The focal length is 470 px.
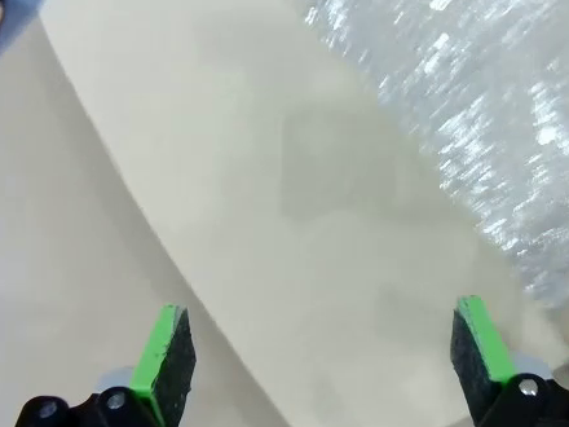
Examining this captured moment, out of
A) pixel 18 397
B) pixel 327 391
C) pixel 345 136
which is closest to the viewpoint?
pixel 345 136

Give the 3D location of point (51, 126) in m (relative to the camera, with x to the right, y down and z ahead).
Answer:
(-0.172, -0.061, 0.311)

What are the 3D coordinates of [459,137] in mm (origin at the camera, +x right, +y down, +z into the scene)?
(97, -41, 245)

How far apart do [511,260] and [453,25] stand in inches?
5.57

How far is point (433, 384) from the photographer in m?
0.180

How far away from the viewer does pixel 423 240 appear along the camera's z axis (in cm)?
17.1

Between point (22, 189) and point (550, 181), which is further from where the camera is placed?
point (22, 189)

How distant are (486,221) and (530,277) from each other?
0.040 meters

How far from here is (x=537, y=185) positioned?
0.235 m

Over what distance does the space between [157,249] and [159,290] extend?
0.026 meters

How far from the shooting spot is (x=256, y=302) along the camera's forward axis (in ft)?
0.697

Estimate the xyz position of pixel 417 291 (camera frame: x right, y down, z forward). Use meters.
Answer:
(0.051, 0.031, 0.176)

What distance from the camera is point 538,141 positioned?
0.236m

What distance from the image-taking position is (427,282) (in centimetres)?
17.3

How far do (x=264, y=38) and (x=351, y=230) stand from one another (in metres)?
0.087

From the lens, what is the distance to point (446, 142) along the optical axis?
9.71 inches

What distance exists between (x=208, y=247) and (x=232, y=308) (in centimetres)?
3.1

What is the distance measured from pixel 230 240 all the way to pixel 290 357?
0.061 metres

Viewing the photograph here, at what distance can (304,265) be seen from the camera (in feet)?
0.647

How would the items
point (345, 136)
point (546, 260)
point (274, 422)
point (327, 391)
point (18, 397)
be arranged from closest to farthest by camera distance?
point (345, 136)
point (327, 391)
point (546, 260)
point (274, 422)
point (18, 397)

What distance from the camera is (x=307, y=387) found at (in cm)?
20.8

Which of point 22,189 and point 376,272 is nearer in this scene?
point 376,272

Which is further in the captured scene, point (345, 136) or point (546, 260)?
point (546, 260)
